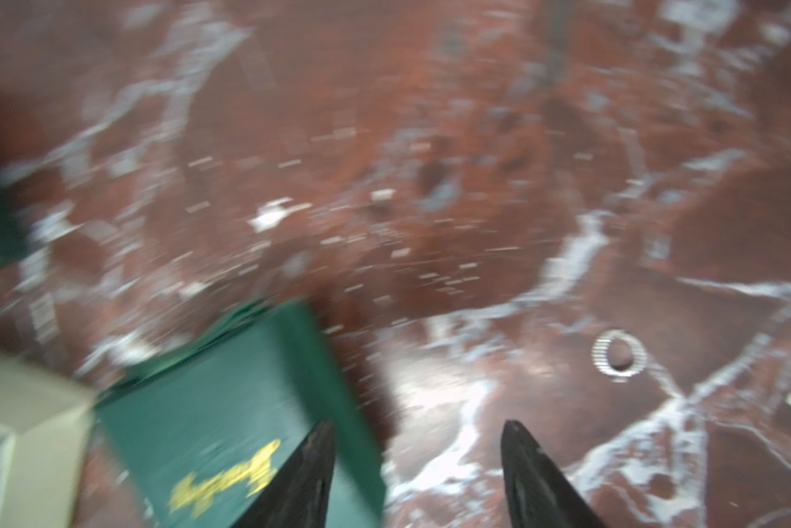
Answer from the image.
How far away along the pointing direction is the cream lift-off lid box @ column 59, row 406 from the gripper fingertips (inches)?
roughly 1.7 in

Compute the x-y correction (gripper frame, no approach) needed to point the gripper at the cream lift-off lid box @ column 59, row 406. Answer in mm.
left by 182 mm / down by 42 mm

